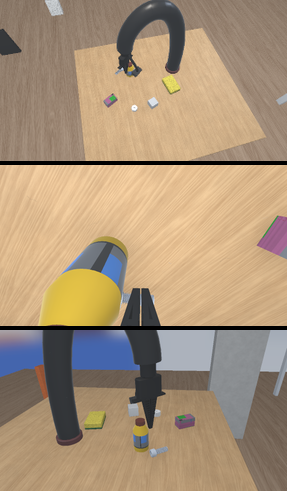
The distance between the camera and the bottle at x=87, y=290 comes out to 6 cm.
Pixel x=130, y=200 lies at roughly 12 cm from the camera.
The z-distance from the camera to pixel x=111, y=239 is 13 cm.
Along the viewing axis, pixel x=237, y=167 lies beyond pixel x=89, y=257 by 2 cm.
